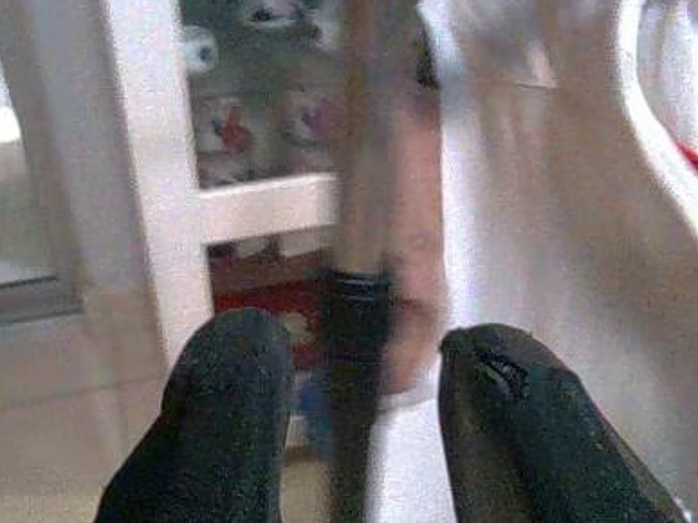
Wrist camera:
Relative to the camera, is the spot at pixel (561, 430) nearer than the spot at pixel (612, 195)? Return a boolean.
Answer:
true
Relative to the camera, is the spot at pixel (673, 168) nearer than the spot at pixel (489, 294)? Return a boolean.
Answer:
true
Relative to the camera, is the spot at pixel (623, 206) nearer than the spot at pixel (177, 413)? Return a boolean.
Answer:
false
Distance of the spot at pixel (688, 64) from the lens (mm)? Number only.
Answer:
245
